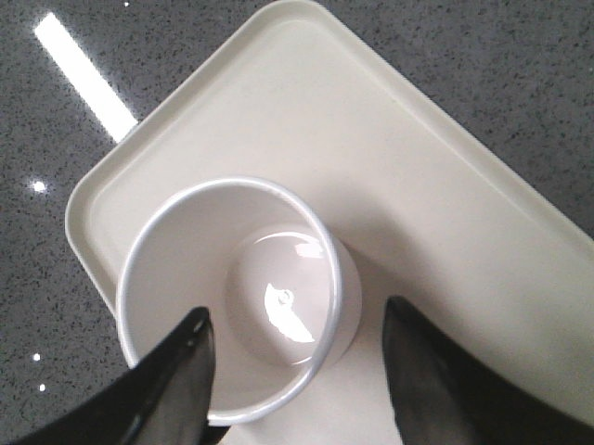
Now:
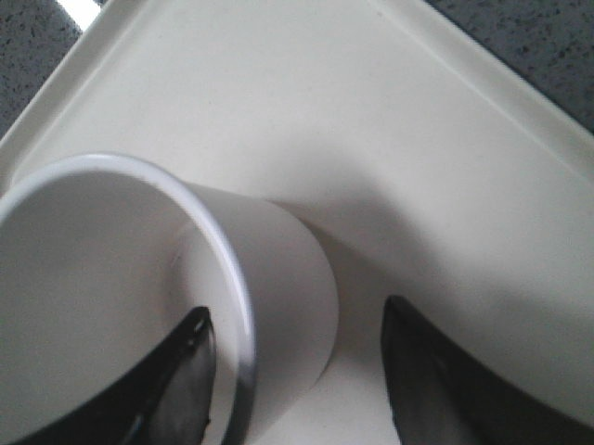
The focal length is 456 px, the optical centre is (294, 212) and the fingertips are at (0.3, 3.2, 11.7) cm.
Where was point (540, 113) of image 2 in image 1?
[501, 173]
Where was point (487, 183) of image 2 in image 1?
[467, 217]
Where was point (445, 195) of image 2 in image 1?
[437, 224]
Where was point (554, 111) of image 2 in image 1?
[509, 172]
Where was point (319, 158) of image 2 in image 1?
[348, 194]
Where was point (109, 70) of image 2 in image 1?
[183, 124]
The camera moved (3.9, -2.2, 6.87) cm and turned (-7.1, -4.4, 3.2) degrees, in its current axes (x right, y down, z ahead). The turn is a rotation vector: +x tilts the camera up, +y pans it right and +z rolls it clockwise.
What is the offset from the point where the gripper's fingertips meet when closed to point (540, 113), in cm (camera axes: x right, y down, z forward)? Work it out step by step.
In image 1: (501, 173)
Lens distortion: small
Corrected for the turn = (501, 173) rotated by (7.1, 4.4, -3.2) degrees = (545, 99)
Shift in y = 99 − 113 = -14 px
Pixels from centre = 99 − 212 = -113 px
Depth = (focal length × move down − pixels from centre × move ahead) ÷ shift = (456 × (-2.2) − (-113) × 6.87) ÷ (-14) = (-1003.2 − (-776.31)) ÷ (-14) = -226.89 ÷ (-14) = 16.2 cm
Right of the camera = (x − centre x) × depth ÷ focal length = (540 − 294) × 16.2 ÷ 456 = 8.7 cm
Down from the camera = (y − centre y) × depth ÷ focal length = (113 − 212) × 16.2 ÷ 456 = -3.5 cm
From the fingertips = (right, down, depth) − fingertips = (8.7, -3.5, 16.2) − (0.3, 3.2, 11.7) = (8.4, -6.7, 4.5) cm
Between the fingers? no
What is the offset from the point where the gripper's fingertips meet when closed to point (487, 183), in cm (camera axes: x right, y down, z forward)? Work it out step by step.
In image 1: (467, 217)
Lens distortion: small
Corrected for the turn = (467, 217) rotated by (7.1, 4.4, -3.2) degrees = (508, 148)
Shift in y = 148 − 183 = -35 px
Pixels from centre = 148 − 212 = -64 px
Depth = (focal length × move down − pixels from centre × move ahead) ÷ shift = (456 × (-2.2) − (-64) × 6.87) ÷ (-35) = (-1003.2 − (-439.68)) ÷ (-35) = -563.52 ÷ (-35) = 16.1 cm
Right of the camera = (x − centre x) × depth ÷ focal length = (487 − 294) × 16.1 ÷ 456 = 6.8 cm
Down from the camera = (y − centre y) × depth ÷ focal length = (183 − 212) × 16.1 ÷ 456 = -1.0 cm
From the fingertips = (right, down, depth) − fingertips = (6.8, -1.0, 16.1) − (0.3, 3.2, 11.7) = (6.5, -4.2, 4.4) cm
Between the fingers? no
